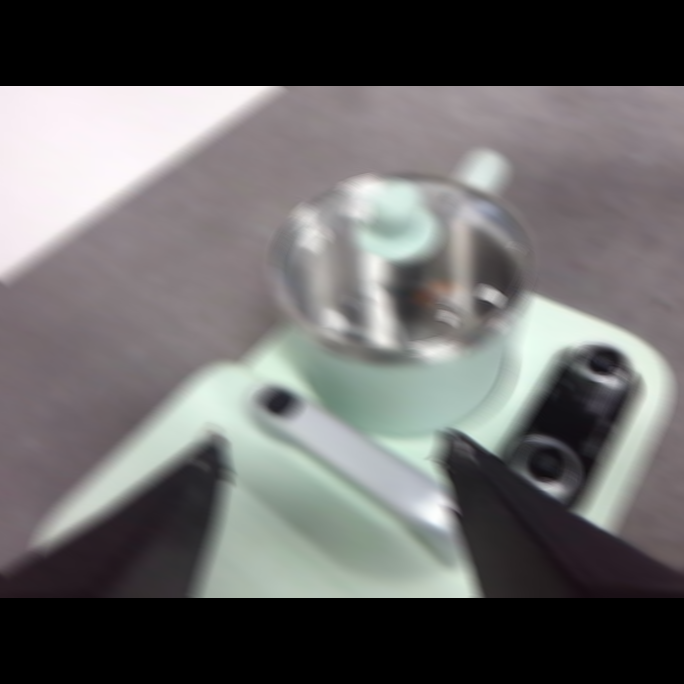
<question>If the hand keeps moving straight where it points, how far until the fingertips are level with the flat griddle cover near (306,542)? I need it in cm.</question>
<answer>10.0 centimeters</answer>
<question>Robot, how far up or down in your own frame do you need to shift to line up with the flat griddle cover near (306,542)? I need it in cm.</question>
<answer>13.0 centimeters down</answer>
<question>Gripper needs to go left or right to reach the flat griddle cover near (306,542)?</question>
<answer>left</answer>
